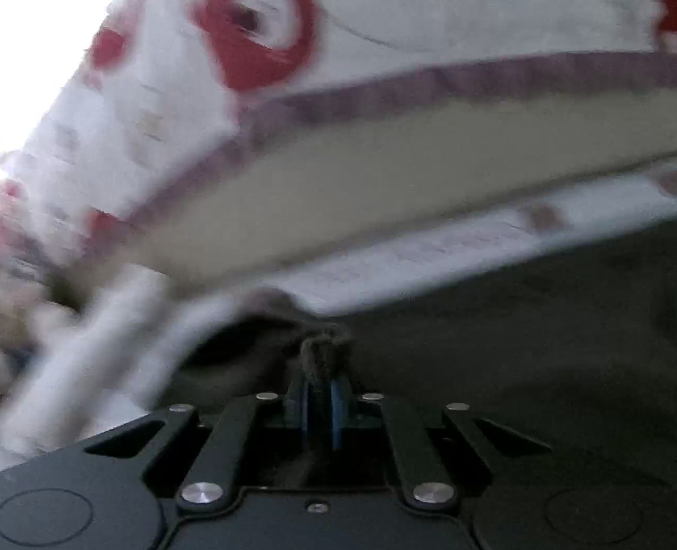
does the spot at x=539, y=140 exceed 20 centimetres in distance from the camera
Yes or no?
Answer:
yes
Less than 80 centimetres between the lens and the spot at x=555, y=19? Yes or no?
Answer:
yes
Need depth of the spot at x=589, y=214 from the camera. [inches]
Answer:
about 13.9 inches
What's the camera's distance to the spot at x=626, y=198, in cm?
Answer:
about 34.1 centimetres
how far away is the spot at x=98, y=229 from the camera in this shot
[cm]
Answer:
about 71.8 centimetres
